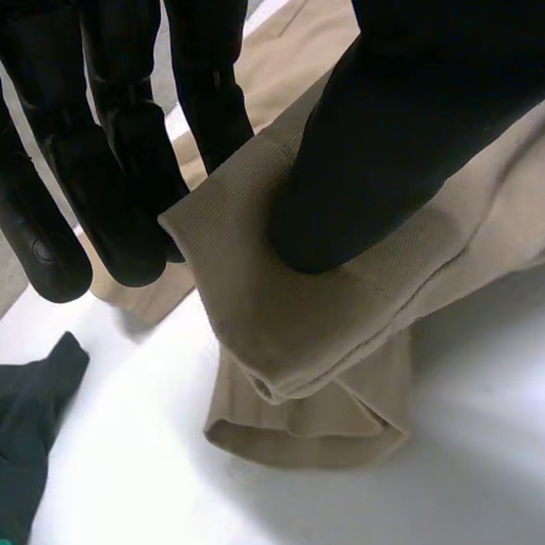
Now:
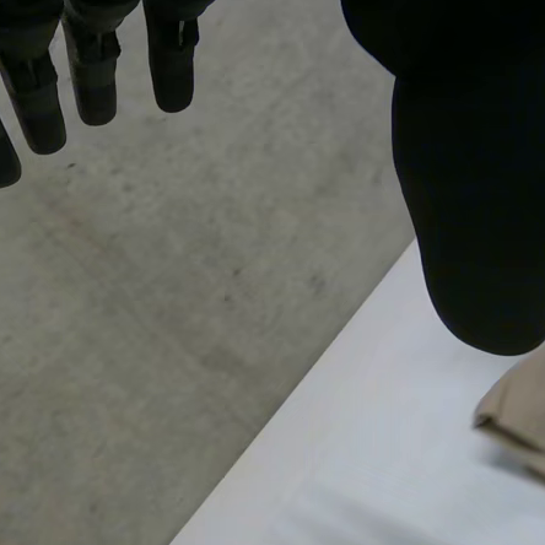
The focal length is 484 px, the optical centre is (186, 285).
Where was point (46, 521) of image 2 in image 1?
out of view
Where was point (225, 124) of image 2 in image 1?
out of view
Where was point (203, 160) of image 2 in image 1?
out of view
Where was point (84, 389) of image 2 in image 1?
out of view
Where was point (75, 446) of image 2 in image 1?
out of view
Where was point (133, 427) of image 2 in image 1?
out of view
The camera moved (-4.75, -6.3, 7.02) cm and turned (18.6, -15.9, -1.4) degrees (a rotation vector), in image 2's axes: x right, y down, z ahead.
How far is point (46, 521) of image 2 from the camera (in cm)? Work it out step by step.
Match in image 1: out of view, so can't triangulate
Depth by eye ≈ 56.3 cm
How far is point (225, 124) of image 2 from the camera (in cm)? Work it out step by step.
Match in image 1: out of view, so can't triangulate
Depth by eye ≈ 69.9 cm
